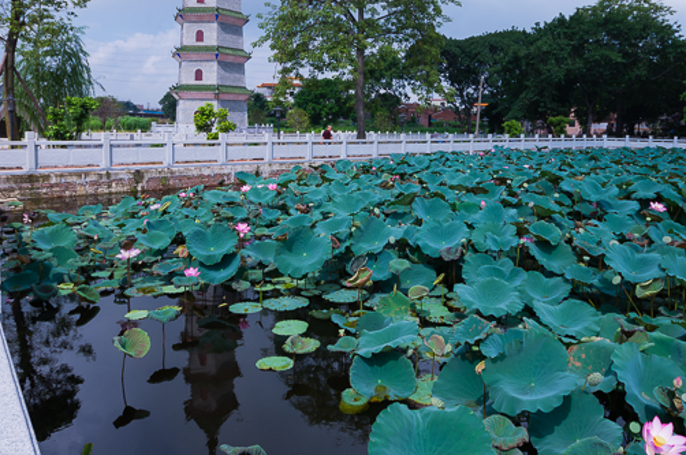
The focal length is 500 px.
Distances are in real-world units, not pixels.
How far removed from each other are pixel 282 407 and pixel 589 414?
5.81 ft

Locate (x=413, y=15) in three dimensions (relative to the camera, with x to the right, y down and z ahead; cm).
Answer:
(323, -974, 2157)

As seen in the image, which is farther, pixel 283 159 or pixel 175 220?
pixel 283 159

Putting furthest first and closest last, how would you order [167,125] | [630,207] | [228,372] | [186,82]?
[167,125], [186,82], [630,207], [228,372]

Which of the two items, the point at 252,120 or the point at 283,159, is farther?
the point at 252,120

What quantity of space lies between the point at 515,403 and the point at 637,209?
3.53 m

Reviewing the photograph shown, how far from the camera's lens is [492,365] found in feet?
6.83

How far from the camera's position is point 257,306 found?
13.1 ft

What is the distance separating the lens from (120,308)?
4575 mm

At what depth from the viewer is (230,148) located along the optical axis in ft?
46.0

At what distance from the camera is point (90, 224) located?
5.93 meters

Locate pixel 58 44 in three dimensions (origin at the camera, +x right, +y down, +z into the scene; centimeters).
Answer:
(-1302, -852, 2300)

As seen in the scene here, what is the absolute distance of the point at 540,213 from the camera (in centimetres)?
450

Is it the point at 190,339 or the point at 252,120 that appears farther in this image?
the point at 252,120

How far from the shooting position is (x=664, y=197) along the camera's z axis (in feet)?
15.0

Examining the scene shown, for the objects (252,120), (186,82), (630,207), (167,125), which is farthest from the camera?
(252,120)

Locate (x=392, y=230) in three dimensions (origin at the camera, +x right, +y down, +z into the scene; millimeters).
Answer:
(436, 1, 4275)

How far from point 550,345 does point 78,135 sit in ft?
81.9

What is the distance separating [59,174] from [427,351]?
34.7 feet

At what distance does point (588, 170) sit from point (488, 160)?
2653mm

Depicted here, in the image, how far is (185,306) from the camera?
4.45 m

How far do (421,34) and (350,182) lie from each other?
17376 mm

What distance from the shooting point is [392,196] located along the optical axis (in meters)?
6.06
